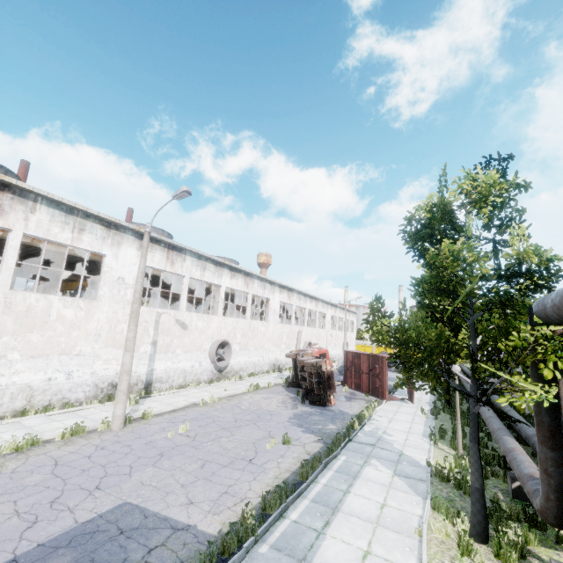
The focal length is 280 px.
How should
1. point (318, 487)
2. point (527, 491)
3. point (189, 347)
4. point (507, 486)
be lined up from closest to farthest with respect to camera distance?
point (527, 491)
point (318, 487)
point (507, 486)
point (189, 347)

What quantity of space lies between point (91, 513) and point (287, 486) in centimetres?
461

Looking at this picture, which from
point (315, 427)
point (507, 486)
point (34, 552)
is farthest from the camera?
point (315, 427)

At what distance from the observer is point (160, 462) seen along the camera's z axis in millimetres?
9047

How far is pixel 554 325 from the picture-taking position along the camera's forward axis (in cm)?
546

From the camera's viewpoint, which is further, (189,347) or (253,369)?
(253,369)

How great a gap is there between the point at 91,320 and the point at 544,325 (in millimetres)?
18012

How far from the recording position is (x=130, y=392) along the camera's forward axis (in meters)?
16.8

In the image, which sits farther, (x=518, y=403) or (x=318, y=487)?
(x=318, y=487)

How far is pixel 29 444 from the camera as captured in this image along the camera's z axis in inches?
376

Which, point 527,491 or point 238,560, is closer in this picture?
point 238,560

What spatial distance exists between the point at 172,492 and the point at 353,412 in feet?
38.9

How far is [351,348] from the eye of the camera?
58.9 meters

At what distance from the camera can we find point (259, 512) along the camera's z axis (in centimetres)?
685

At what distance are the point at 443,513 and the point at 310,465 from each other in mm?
3748

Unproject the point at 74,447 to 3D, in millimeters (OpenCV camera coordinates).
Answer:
(-7152, 5725, 9719)

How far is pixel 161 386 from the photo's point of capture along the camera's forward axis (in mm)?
18594

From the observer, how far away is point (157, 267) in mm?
18672

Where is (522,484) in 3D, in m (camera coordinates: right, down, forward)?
(5.96, 5.00, 6.95)

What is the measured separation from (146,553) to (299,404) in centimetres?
1315

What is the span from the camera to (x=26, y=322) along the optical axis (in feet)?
41.4

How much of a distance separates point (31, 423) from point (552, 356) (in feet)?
56.4

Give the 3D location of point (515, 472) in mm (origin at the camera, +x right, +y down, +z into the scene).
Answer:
(6318, 5156, 7586)
